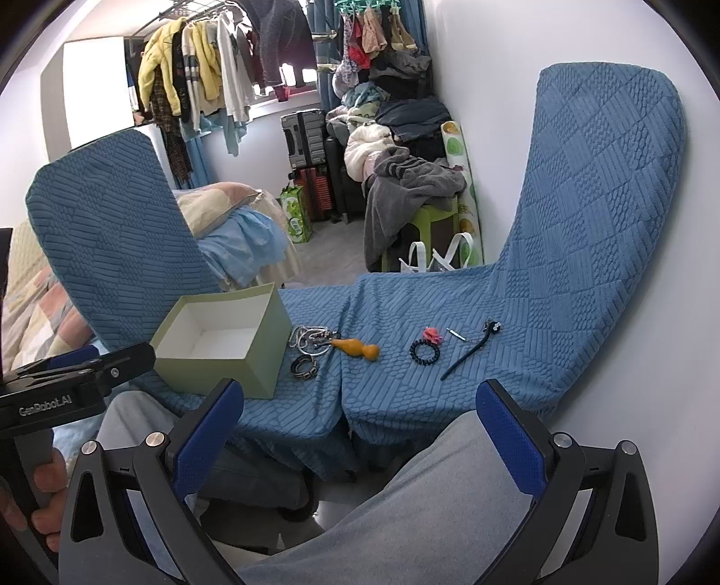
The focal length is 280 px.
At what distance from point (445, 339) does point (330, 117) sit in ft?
6.285

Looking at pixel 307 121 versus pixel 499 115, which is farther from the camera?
pixel 307 121

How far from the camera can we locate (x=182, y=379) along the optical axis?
1.340 feet

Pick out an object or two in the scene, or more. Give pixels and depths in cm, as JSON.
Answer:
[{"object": "dark curved hair stick", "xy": [470, 350], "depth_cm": 44.8}, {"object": "small silver pin", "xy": [455, 333], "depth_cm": 48.8}]

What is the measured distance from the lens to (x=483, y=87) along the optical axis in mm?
667

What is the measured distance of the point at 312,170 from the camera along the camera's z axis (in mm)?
1728

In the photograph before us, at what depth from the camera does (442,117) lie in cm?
111.4

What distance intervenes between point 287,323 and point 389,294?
0.222m

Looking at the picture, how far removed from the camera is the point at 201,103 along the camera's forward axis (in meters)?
1.112

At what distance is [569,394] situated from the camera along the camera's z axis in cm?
38.1

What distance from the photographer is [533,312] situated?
1.478 ft

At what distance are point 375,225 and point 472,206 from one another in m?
0.409

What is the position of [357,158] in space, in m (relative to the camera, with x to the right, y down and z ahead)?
(0.001, -0.738, 1.299)

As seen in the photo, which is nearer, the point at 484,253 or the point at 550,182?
the point at 550,182

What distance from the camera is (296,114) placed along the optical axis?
4.831ft

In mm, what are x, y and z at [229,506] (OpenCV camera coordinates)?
(-378, 606, 582)

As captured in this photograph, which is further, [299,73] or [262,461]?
[299,73]

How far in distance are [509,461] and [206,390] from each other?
487mm
